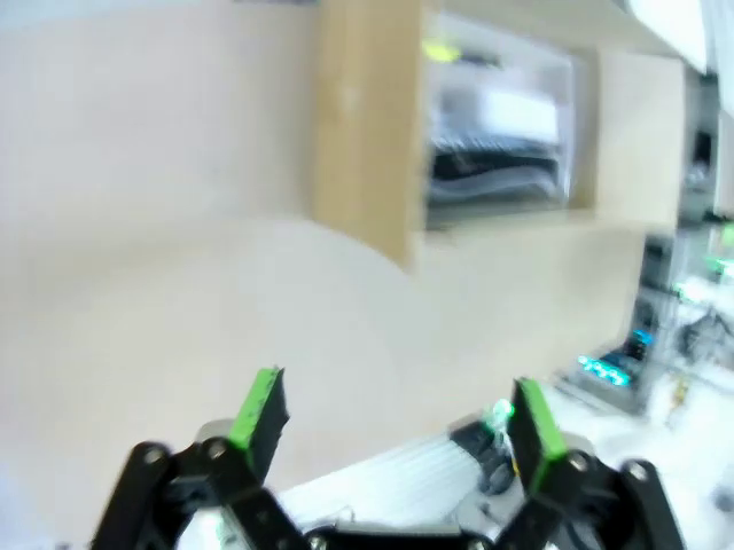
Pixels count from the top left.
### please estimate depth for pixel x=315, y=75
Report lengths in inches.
Somewhere near 15.4 inches.

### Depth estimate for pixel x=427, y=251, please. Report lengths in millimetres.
523 millimetres or so.

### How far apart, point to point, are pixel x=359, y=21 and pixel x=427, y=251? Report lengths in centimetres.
Just about 29.7 centimetres.

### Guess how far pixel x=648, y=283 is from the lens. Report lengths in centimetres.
About 148.6 centimetres.

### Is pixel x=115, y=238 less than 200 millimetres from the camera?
No.

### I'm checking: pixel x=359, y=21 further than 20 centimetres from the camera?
Yes.

